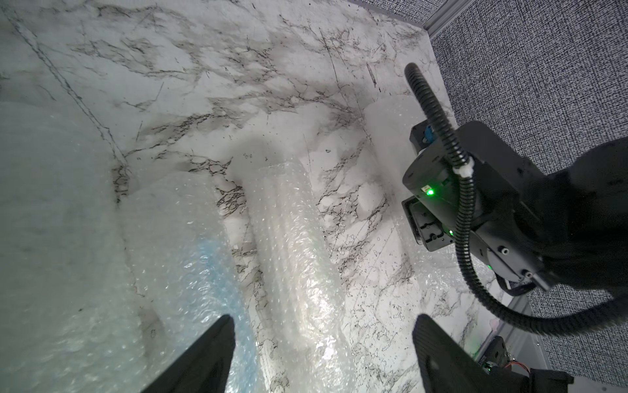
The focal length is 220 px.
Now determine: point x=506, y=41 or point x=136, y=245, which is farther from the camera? I'd go with point x=506, y=41.
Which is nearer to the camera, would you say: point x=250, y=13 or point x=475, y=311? Point x=250, y=13 is closest.
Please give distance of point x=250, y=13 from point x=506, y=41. Just about 23.3 in.
